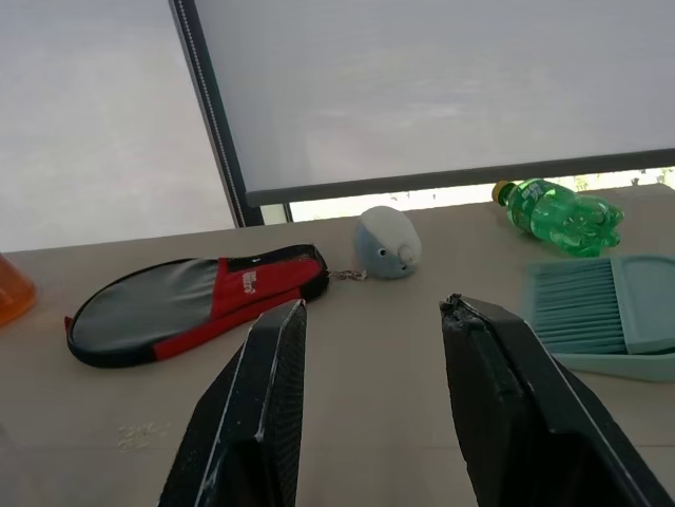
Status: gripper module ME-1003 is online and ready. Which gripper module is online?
The gripper module online is ME-1003.
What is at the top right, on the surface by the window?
It is a green plastic bottle lying on its side.
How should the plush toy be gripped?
Gently, around its soft body.
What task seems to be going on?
The gripper may be about to sweep up the small crumbs on the table.
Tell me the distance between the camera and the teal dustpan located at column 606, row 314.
It's roughly 31.4 centimeters from the lens.
